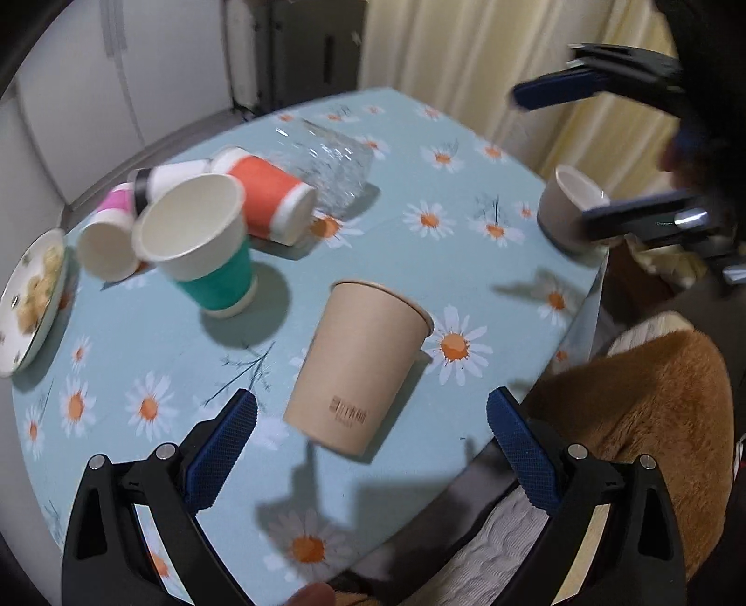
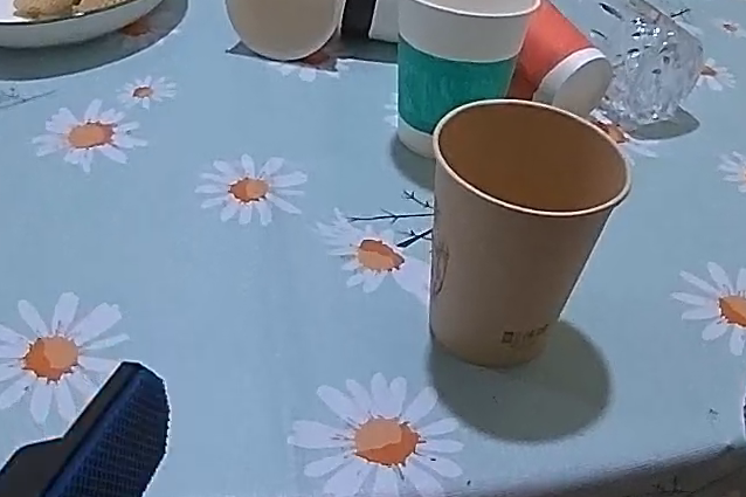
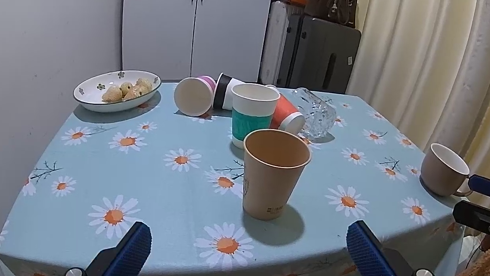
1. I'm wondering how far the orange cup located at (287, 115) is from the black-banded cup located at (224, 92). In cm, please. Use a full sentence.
In the real scene, the black-banded cup located at (224, 92) and the orange cup located at (287, 115) are separated by 13.8 cm, point to point.
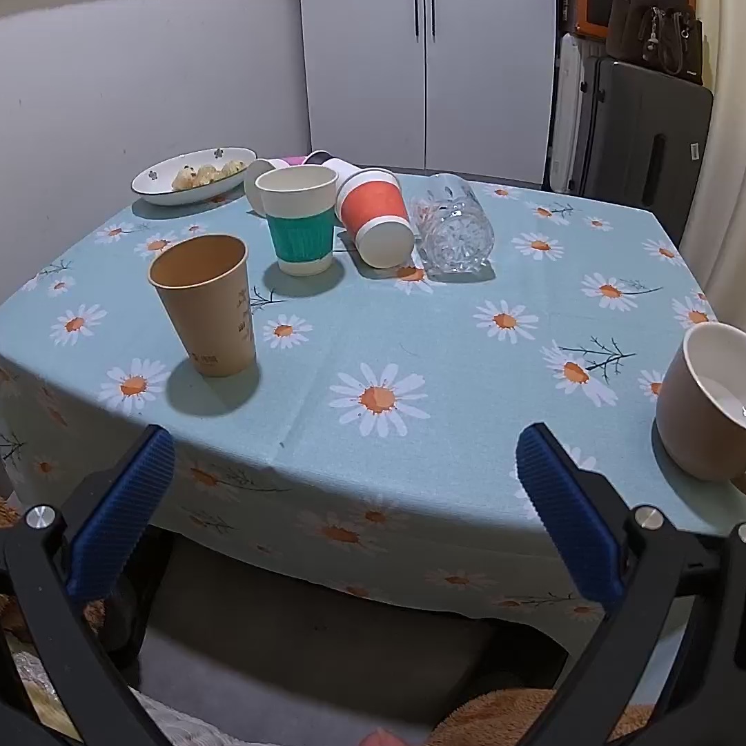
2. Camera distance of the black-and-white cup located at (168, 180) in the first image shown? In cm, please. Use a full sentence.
The depth of the black-and-white cup located at (168, 180) in the first image shown is 19.3 cm.
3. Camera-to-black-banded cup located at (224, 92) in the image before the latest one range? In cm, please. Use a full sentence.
The picture puts the black-banded cup located at (224, 92) in the image before the latest one at a depth of 46.4 cm.
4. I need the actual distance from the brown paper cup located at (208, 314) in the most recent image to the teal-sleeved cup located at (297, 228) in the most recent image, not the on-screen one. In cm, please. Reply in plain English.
Straight-line distance, the brown paper cup located at (208, 314) in the most recent image to the teal-sleeved cup located at (297, 228) in the most recent image: 14.0 cm.
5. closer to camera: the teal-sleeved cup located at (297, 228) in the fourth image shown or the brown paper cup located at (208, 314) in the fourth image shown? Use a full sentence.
For the teal-sleeved cup located at (297, 228) in the fourth image shown versus the brown paper cup located at (208, 314) in the fourth image shown, closer to the camera is the brown paper cup.
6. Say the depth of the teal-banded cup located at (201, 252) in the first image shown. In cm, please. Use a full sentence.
The teal-banded cup located at (201, 252) in the first image shown appears at a camera distance of 13.4 cm.
